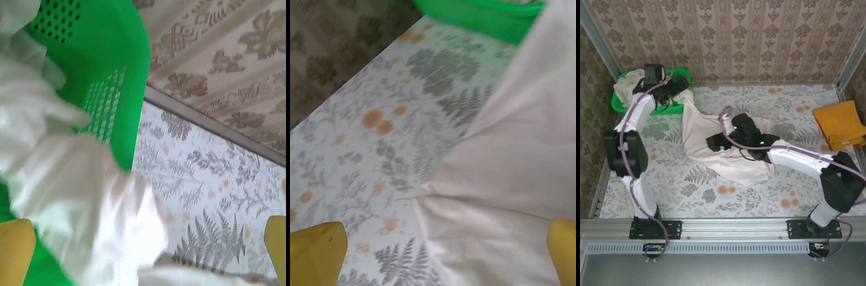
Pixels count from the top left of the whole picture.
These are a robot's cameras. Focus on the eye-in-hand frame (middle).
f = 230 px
Is the basket seen at 490,18 still farther away than 77 cm along the line the tool tip is pointing? Answer yes or no. No.
By how much, and which way, is the basket seen at 490,18 off to the side of the gripper, in cm? Right: 7.0 cm.
